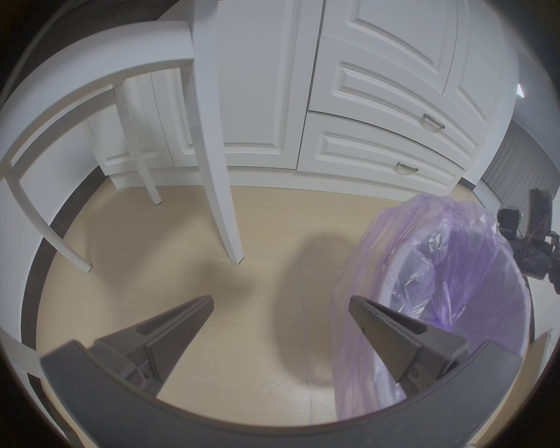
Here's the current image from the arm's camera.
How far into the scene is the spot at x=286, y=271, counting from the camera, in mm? It's roughly 335 millimeters from the lens.
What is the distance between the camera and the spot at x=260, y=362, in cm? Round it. 21 centimeters.
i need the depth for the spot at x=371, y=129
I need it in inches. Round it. The depth is 13 inches.
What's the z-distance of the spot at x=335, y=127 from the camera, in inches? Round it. The camera is 14 inches from the spot at x=335, y=127.
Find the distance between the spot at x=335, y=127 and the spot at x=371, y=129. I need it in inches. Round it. The distance is about 4 inches.
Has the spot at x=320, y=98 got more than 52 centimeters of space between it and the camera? No
